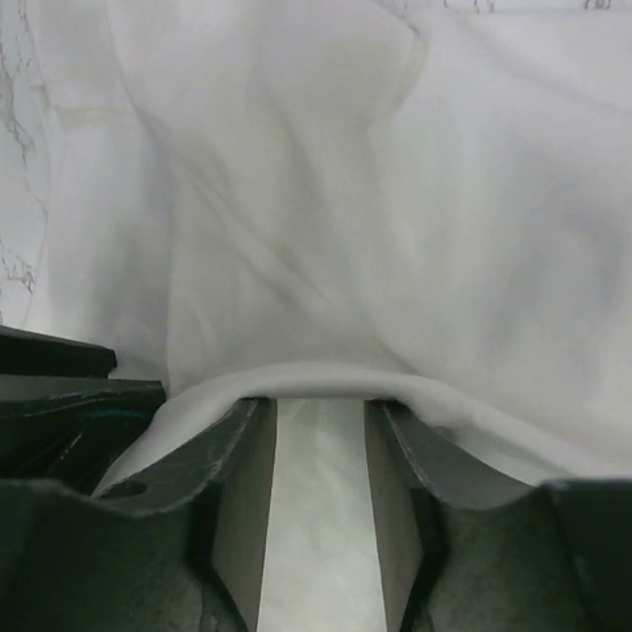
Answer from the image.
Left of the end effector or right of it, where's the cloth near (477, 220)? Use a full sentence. The side of the gripper that the cloth near (477, 220) is on is the right.
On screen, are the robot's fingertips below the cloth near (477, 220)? Yes.
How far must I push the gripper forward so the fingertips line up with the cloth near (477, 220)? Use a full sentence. Along where the gripper points, the separation between its tips and the cloth near (477, 220) is 0.028 m.
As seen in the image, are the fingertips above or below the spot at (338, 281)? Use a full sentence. In the image, the fingertips are below the spot at (338, 281).
